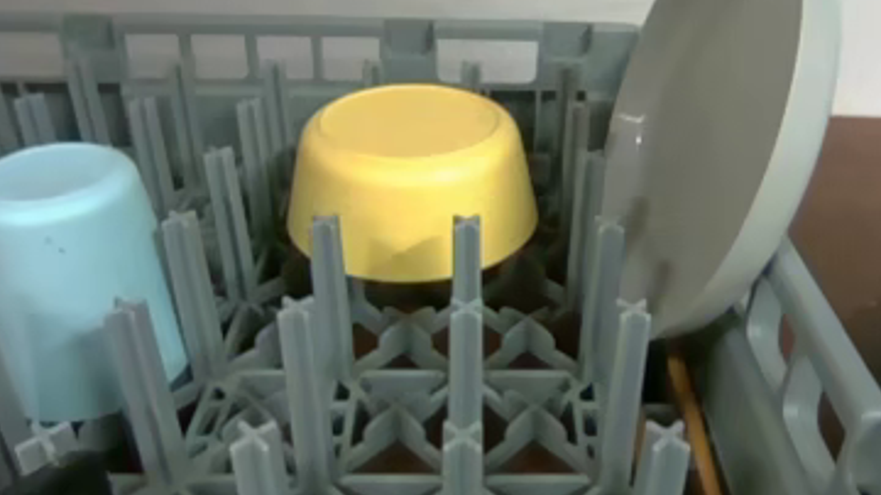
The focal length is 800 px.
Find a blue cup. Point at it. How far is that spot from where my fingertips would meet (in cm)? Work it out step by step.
Where the fingertips would meet: at (502, 489), depth ≈ 9.5 cm
Blue cup: at (55, 204), depth ≈ 25.9 cm
Forward = object depth - fingertip depth = 25.9 - 9.5 = 16.4 cm
Right of the fingertips ≈ -14.9 cm
Down from the fingertips ≈ -3.5 cm
Distance = sqrt(forward^2 + right^2 + down^2) = sqrt(16.4^2 + (-14.9)^2 + (-3.5)^2) = 22.4 cm
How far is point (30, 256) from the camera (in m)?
0.26
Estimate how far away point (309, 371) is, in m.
0.26
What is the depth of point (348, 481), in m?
0.28
